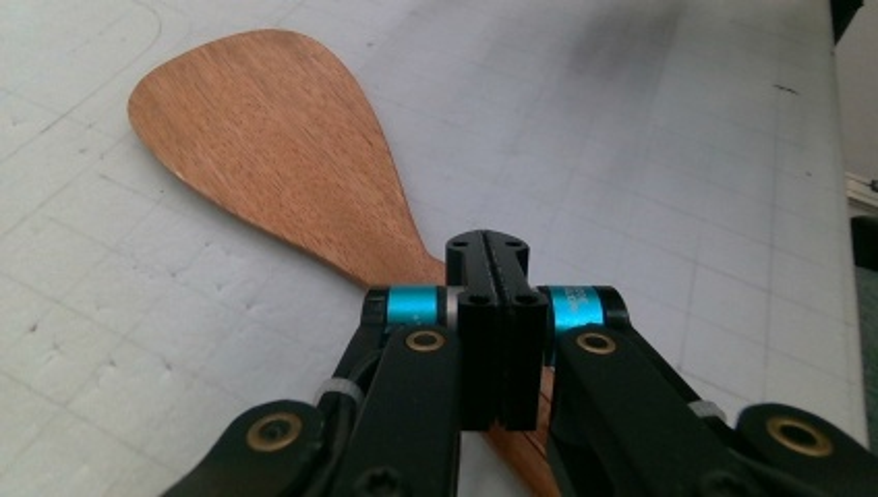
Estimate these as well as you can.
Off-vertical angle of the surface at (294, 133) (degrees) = 86
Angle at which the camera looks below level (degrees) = 58
